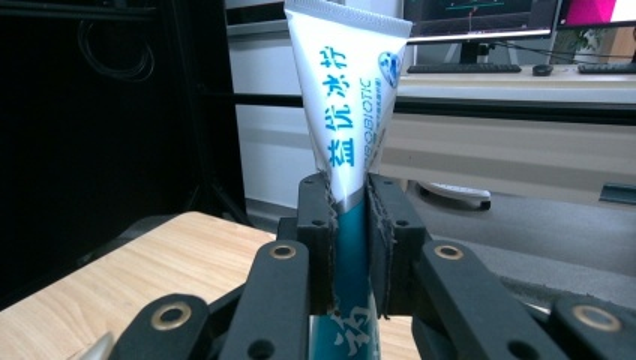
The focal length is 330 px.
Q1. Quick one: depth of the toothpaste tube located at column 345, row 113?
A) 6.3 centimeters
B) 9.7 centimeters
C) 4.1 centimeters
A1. B

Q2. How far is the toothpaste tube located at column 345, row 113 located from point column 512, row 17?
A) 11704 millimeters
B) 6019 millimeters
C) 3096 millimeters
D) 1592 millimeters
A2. D

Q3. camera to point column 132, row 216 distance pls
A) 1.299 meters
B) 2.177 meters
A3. A

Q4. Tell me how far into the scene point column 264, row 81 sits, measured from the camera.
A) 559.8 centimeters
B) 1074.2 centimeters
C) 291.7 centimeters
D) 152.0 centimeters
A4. D

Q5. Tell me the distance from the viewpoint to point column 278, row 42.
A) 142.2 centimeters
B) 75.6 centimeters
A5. A

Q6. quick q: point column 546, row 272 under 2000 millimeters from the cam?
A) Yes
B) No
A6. A

